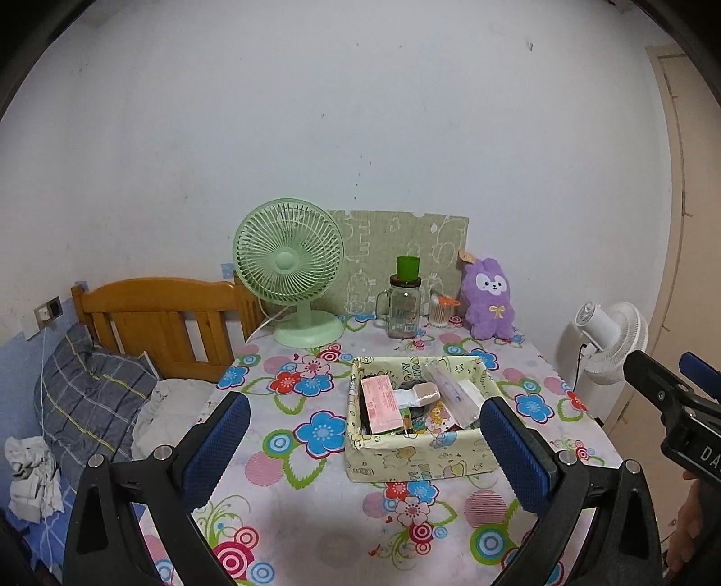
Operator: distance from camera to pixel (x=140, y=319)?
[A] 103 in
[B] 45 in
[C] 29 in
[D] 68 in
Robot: [C]
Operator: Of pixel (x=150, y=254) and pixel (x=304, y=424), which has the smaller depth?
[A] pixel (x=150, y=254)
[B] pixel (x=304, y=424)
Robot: [B]
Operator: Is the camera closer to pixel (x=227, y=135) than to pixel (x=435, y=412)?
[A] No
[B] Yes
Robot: [A]
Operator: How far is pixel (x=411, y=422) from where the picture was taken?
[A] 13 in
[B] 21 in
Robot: [A]
